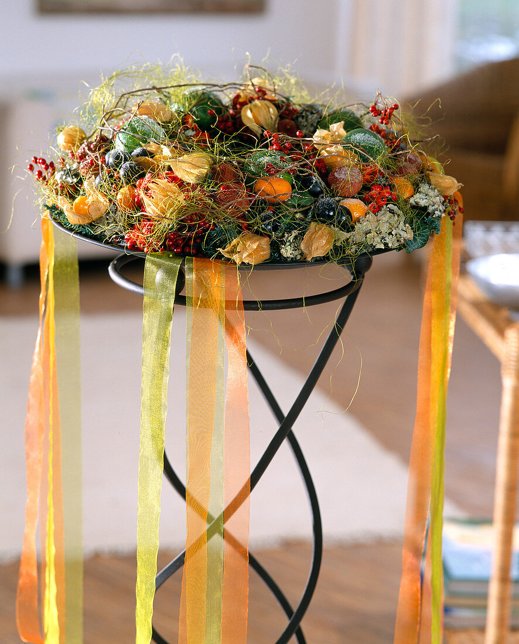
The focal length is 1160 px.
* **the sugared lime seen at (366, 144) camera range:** 134.3 centimeters.
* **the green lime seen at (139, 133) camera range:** 135.9 centimeters.
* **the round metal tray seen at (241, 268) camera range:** 128.5 centimeters.
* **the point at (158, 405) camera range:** 131.9 centimeters.
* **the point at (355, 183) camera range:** 130.5 centimeters.
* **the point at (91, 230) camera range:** 133.7 centimeters.
